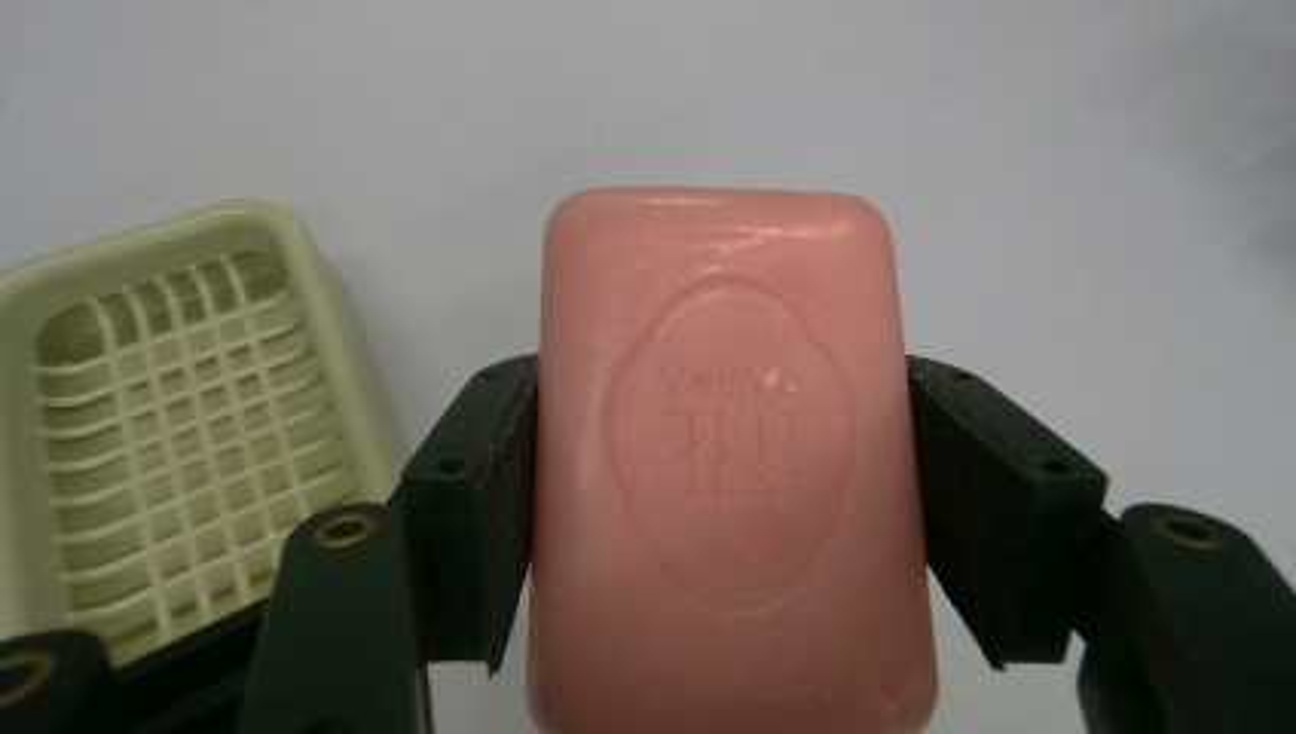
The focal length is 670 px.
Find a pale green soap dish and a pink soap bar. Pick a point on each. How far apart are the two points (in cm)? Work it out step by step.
Pale green soap dish: at (197, 417), depth: about 17.5 cm
Pink soap bar: at (732, 616), depth: about 7.8 cm
Offset across the image: about 13.1 cm
Depth offset = 17.5 - 7.8 = 9.7 cm
Total distance = sqrt(offset across the image^2 + depth offset^2) = sqrt(13.1^2 + 9.7^2) = 16.3 cm
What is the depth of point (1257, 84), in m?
0.292
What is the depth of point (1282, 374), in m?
0.224
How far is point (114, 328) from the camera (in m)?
0.185
